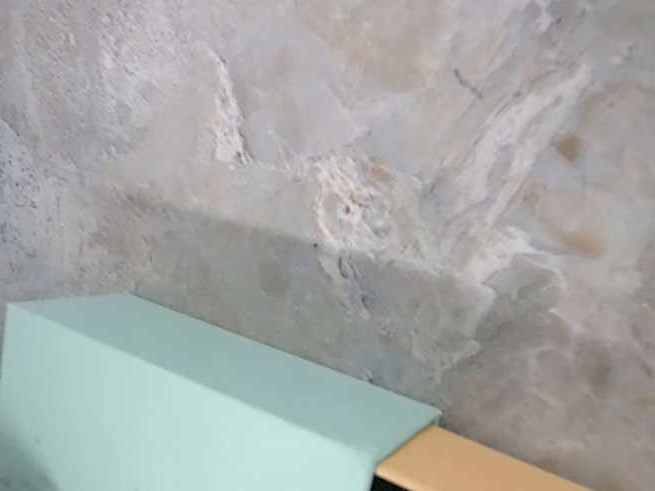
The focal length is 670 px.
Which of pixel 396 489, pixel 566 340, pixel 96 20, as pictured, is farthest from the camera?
pixel 96 20

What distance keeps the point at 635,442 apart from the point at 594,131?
0.057m

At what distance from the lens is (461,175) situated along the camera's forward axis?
14.1 cm

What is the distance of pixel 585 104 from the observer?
5.10 inches

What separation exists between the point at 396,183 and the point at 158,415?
0.219 feet

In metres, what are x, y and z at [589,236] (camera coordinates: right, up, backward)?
(0.051, 0.001, -0.128)

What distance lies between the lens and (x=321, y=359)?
15.7 centimetres

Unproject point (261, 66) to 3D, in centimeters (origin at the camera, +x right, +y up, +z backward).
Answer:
(-1.5, 3.8, -16.5)

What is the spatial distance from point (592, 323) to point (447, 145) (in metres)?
0.045

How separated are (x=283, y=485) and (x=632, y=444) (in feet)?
0.222

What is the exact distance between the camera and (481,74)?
0.457 feet

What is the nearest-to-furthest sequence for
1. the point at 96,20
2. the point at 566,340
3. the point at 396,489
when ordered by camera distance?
1. the point at 396,489
2. the point at 566,340
3. the point at 96,20

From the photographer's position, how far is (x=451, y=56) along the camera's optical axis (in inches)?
5.60

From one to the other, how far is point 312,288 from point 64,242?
3.13 inches

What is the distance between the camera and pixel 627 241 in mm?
125

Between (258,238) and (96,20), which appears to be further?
(96,20)

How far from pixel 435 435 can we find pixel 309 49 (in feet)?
0.277

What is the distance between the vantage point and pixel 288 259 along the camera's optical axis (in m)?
0.161

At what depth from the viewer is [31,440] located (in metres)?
0.152

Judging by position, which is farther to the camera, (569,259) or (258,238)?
(258,238)

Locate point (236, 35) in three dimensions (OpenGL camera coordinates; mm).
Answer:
(-21, 45, -168)

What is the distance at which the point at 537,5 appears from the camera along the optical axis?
0.134 meters
